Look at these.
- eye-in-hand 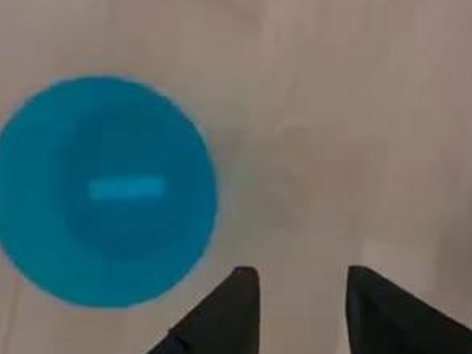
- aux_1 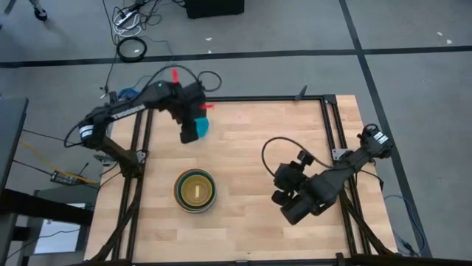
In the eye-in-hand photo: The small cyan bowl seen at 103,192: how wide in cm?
approx. 12.0 centimeters
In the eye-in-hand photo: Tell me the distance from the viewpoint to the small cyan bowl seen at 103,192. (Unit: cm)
approx. 30.9 centimeters
